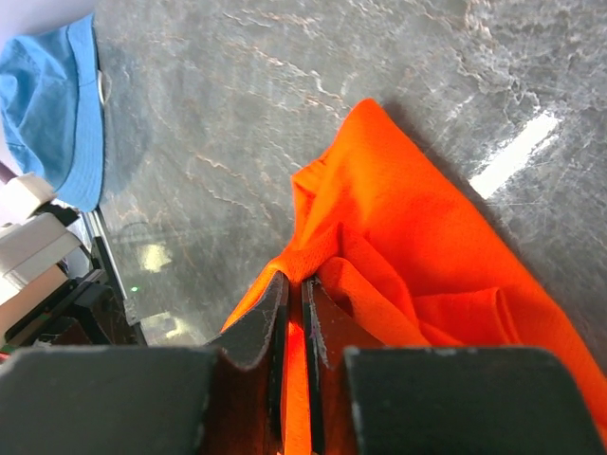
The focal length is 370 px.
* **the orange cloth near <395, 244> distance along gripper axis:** 1 centimeter
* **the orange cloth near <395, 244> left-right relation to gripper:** Right
